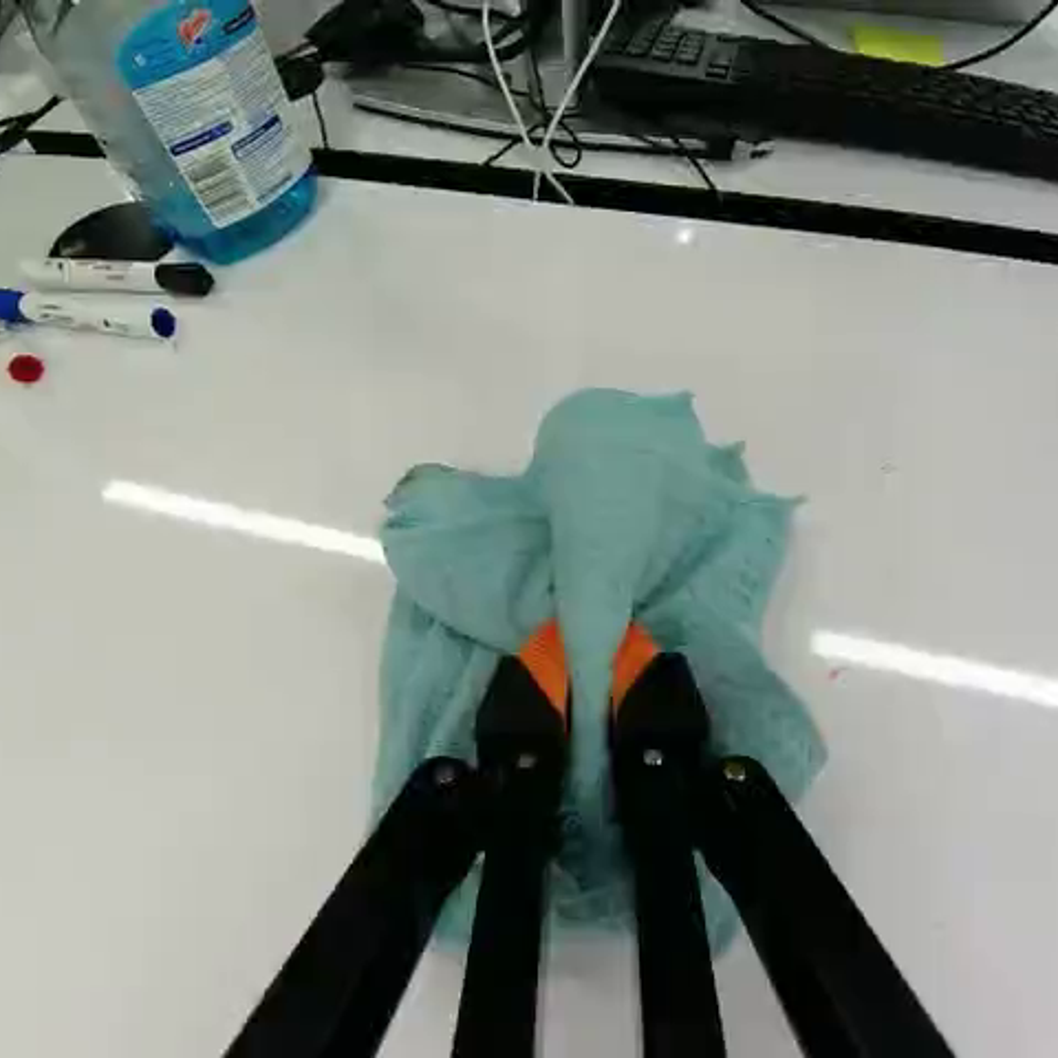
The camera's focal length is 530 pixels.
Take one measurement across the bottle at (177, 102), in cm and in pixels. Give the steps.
Real size ≈ 10.6 cm
Edge pixels: (104, 146), (268, 50)
Size in pixels = √((268 − 104)² + (146 − 50)²) = 190 px
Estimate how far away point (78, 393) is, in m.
0.283
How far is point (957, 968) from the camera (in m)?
0.168
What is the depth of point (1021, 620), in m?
0.225
